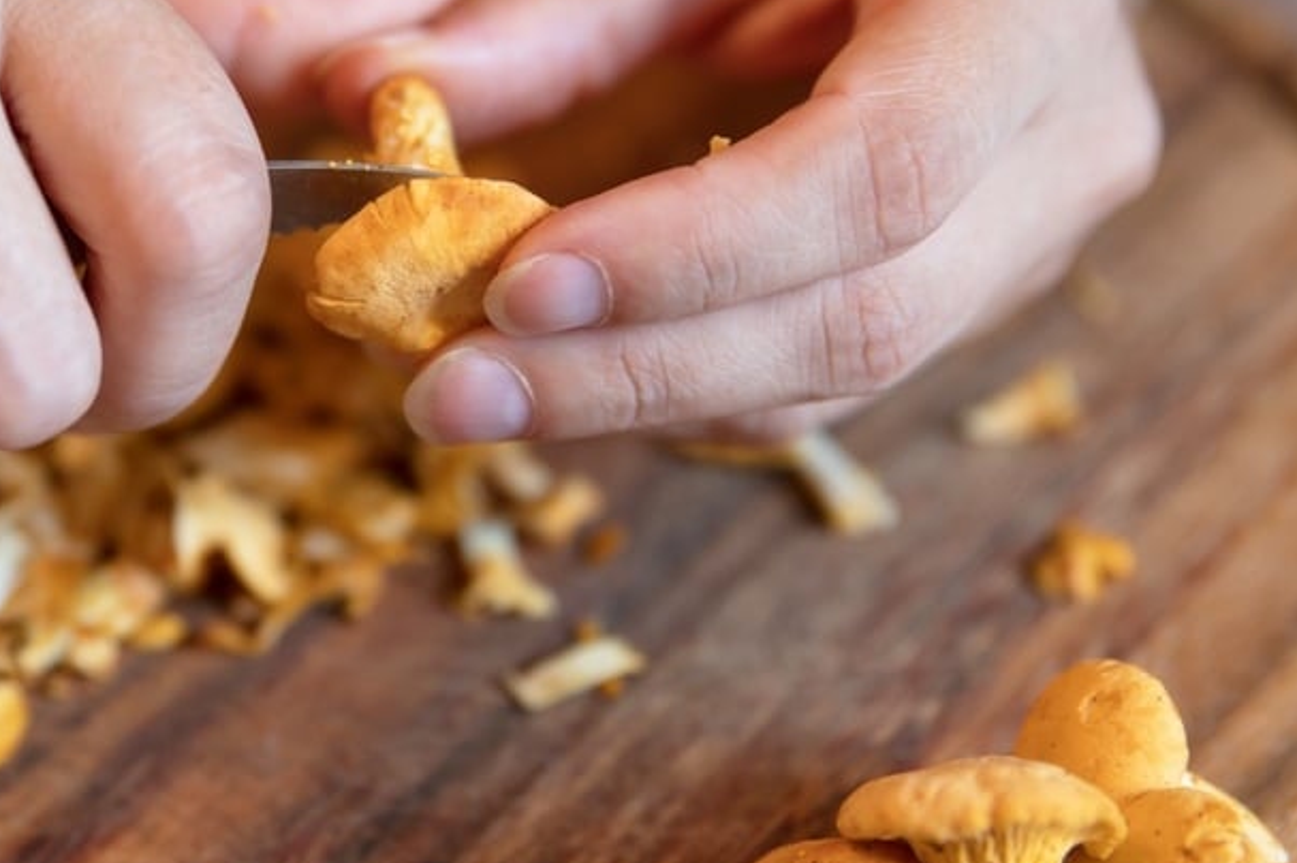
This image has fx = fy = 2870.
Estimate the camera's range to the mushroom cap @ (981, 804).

11.5 inches

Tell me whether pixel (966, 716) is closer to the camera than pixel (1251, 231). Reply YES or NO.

YES

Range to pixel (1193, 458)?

15.6 inches

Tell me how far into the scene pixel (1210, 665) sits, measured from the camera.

14.4 inches

